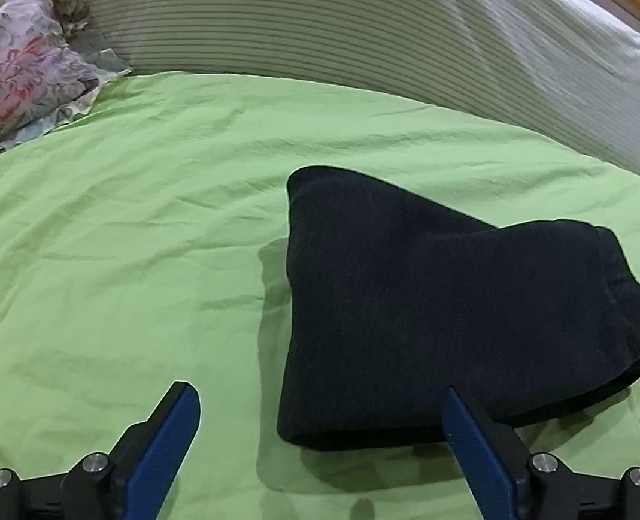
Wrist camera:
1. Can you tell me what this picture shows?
A folded black garment lies on a light green sheet, with two black and blue gripper fingers in the foreground and some floral and striped fabric behind.
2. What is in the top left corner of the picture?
Floral-patterned fabric, probably a pillow
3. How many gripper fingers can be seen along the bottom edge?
Two
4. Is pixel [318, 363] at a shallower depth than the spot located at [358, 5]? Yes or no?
Yes
